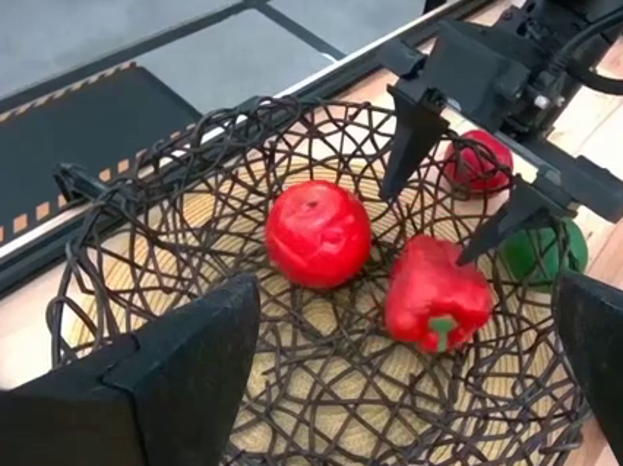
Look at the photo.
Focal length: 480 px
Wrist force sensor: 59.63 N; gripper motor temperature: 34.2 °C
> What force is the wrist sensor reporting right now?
59.63 N
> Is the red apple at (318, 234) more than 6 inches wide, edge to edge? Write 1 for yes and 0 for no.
0
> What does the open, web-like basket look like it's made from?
Dark woven strands, like wicker
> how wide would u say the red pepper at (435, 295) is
2.9 inches.
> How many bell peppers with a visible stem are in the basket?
One
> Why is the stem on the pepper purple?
It isn't purple; the stem is green.
